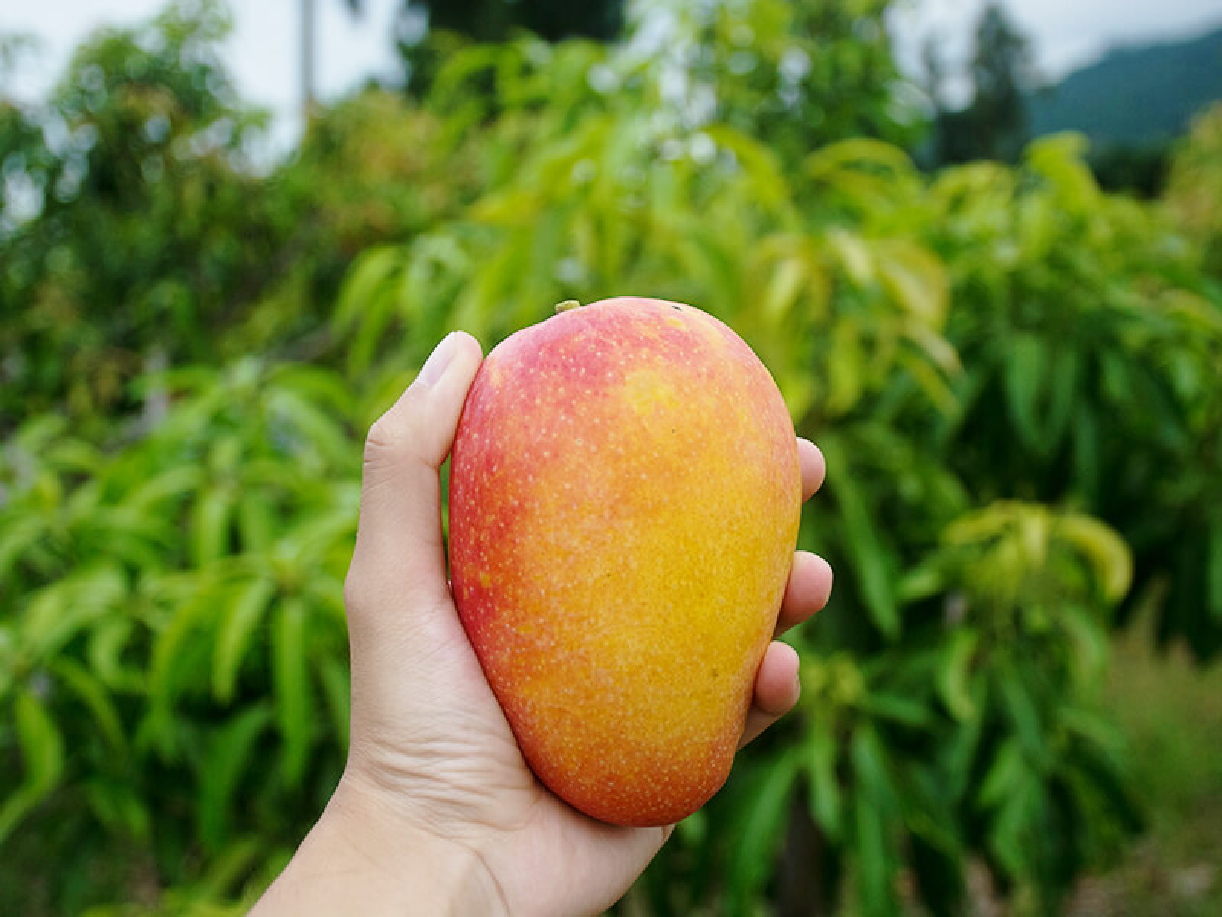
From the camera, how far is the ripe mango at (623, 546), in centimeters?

30.2 centimeters

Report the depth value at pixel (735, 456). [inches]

12.3 inches

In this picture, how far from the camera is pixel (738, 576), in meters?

0.310 meters

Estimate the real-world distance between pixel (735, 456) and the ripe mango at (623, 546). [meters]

0.035 meters

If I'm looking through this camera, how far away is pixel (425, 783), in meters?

0.323 meters

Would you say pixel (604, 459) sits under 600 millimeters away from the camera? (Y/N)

Y

